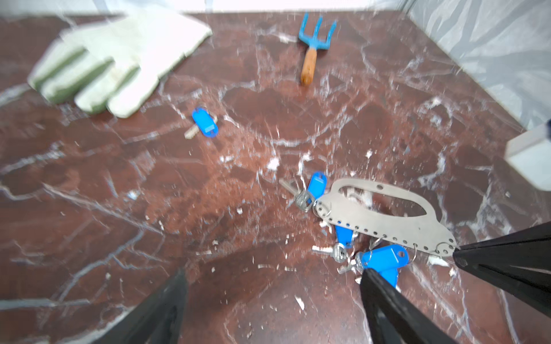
farther of point <139, 252> and point <417, 97>:
point <417, 97>
farthest of point <205, 152> and point <372, 305>:
point <205, 152>
point <478, 62> depth beyond point <165, 164> (centimetres):
26.1
